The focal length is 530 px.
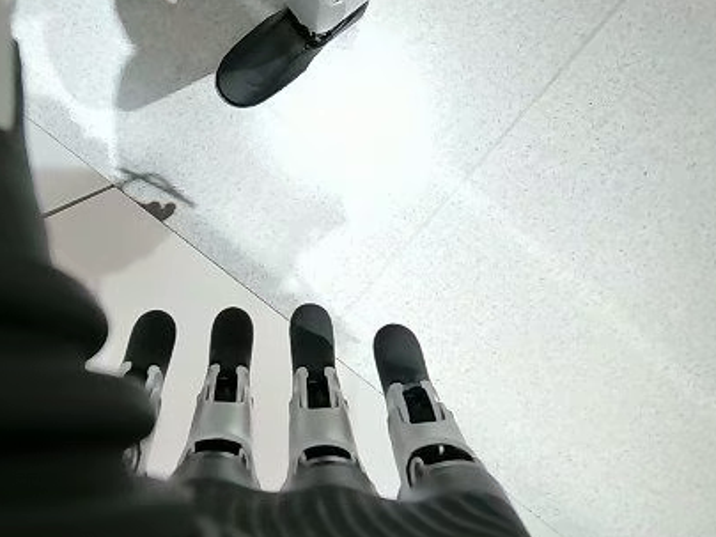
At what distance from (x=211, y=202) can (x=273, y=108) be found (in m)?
0.11

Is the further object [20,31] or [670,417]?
[670,417]

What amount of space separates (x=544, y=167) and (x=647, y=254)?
0.14 metres

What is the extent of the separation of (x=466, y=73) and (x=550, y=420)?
1.259 feet

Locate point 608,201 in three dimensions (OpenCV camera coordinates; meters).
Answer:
(0.246, -0.069, 0.595)

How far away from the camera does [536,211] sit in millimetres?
585

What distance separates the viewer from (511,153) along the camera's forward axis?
22.26 inches

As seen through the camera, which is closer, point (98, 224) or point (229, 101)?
point (98, 224)

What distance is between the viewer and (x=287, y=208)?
1.765 feet

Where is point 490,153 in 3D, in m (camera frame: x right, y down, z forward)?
(0.127, -0.115, 0.562)

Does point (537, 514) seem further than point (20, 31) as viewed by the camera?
Yes

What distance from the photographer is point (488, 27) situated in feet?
1.74

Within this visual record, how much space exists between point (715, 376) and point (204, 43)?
646 mm

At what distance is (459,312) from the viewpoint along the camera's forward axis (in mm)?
595

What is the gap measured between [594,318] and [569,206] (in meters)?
0.12

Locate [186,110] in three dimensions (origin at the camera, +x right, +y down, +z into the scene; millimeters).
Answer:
(-168, -157, 498)

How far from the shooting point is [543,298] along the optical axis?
608mm

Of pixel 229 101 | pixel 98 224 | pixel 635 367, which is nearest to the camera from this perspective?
pixel 98 224

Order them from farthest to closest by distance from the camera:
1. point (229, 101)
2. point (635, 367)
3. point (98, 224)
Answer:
point (635, 367)
point (229, 101)
point (98, 224)

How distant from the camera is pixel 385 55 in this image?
0.52m

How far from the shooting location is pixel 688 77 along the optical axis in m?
0.58

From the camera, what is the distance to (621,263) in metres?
0.61

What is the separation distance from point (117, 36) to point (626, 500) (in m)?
0.75
